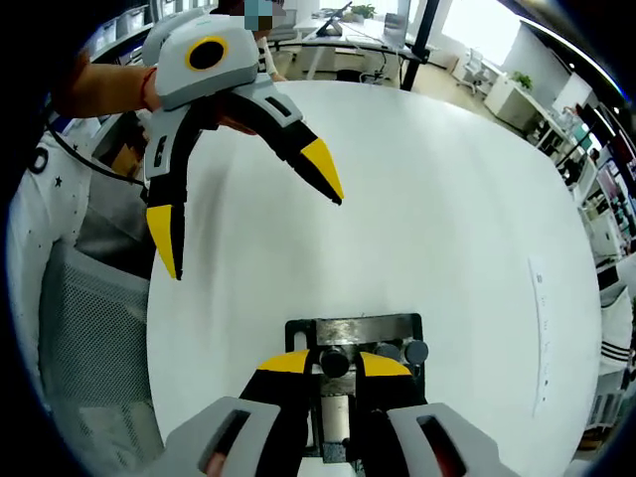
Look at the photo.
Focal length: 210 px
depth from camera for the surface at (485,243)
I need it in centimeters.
24.4 centimeters
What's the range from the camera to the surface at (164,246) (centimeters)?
10.0 centimeters
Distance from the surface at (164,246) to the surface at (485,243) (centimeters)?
35.9 centimeters
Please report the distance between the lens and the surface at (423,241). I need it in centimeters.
23.7 centimeters
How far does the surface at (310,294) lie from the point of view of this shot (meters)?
0.207 meters
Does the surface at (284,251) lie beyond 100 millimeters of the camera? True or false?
True
